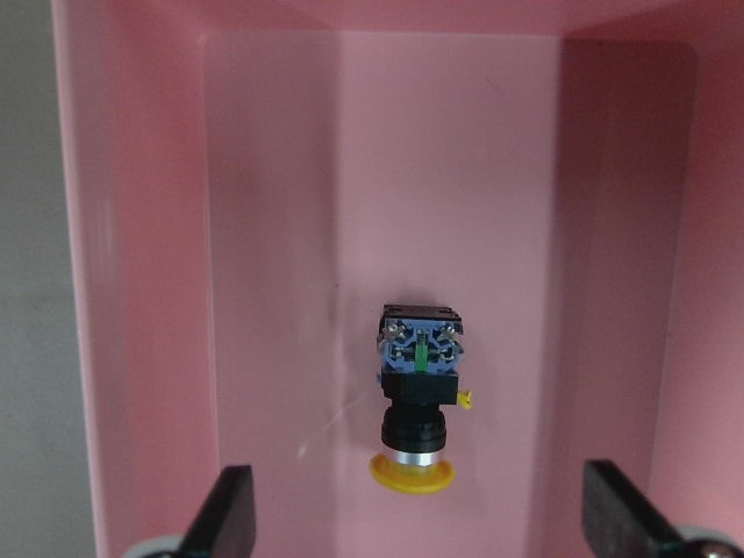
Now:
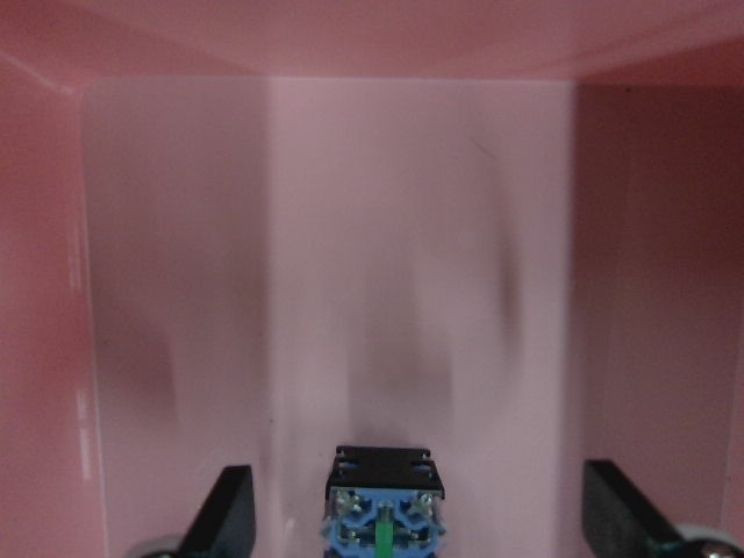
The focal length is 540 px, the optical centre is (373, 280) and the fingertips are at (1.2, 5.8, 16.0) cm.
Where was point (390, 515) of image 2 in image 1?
[426, 339]
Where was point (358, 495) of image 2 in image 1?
[404, 325]
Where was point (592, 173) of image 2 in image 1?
[574, 106]
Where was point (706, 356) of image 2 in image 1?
[656, 244]
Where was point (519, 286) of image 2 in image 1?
[518, 189]
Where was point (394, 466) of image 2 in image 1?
[427, 311]
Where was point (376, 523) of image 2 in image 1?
[415, 345]
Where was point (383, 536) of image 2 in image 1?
[420, 354]
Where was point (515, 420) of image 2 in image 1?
[513, 288]
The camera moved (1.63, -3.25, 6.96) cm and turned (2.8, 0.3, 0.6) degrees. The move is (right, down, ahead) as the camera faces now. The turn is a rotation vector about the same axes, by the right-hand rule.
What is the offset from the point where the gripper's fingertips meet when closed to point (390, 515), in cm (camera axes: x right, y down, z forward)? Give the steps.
Same point in image 1: (426, 339)
Lens distortion: small
Without the rotation = (426, 339) rotated by (-2.8, -0.3, -0.6) degrees = (424, 365)
Disparity in y = 365 - 515 = -150 px
Pixels from centre = 365 - 280 = 85 px
Depth = (focal length * move down - pixels from centre * move ahead) / disparity = (540 * (-3.25) - 85 * 6.96) / (-150) = (-1755 - 591.6) / (-150) = -2346.6 / (-150) = 15.6 cm
Right of the camera = (x - centre x) * depth / focal length = (390 - 373) * 15.6 / 540 = 0.5 cm
Down from the camera = (y - centre y) * depth / focal length = (515 - 280) * 15.6 / 540 = 6.8 cm
From the fingertips = (right, down, depth) - fingertips = (0.5, 6.8, 15.6) - (1.2, 5.8, 16.0) = (-0.7, 1.0, -0.4) cm
Would the fingertips close on that exact spot? yes
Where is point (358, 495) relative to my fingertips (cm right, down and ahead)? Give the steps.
Same point in image 1: (404, 325)
Lens distortion: small
Without the rotation = (404, 325) rotated by (-2.8, -0.3, -0.6) degrees = (402, 351)
Disparity in y = 351 - 495 = -144 px
Pixels from centre = 351 - 280 = 71 px
Depth = (focal length * move down - pixels from centre * move ahead) / disparity = (540 * (-3.25) - 71 * 6.96) / (-144) = (-1755 - 494.16) / (-144) = -2249.16 / (-144) = 15.6 cm
Right of the camera = (x - centre x) * depth / focal length = (358 - 373) * 15.6 / 540 = -0.4 cm
Down from the camera = (y - centre y) * depth / focal length = (495 - 280) * 15.6 / 540 = 6.2 cm
From the fingertips = (right, down, depth) - fingertips = (-0.4, 6.2, 15.6) - (1.2, 5.8, 16.0) = (-1.6, 0.4, -0.4) cm
Would the fingertips close on that exact spot? yes
